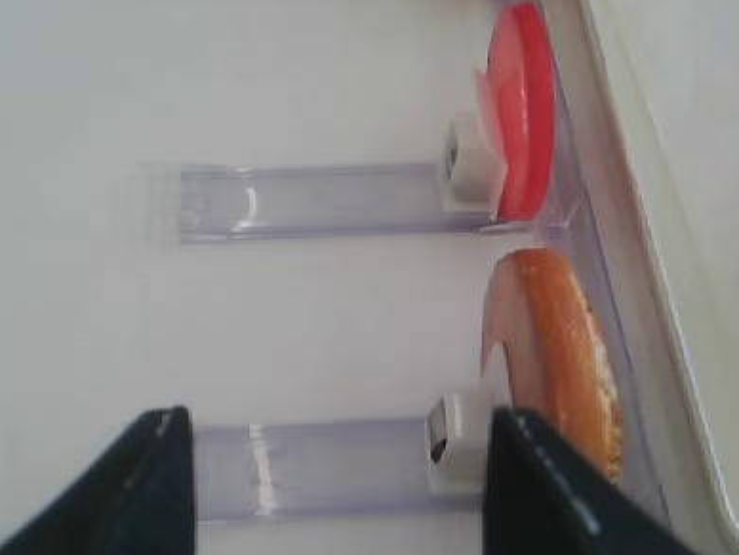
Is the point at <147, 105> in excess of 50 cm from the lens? Nope.
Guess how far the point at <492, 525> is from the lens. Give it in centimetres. 11.7 cm.
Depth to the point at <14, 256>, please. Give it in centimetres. 36.5 cm.
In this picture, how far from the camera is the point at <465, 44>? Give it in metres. 0.434 m.
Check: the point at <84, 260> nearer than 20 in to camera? Yep.
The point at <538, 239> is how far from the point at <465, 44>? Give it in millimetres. 109 mm.
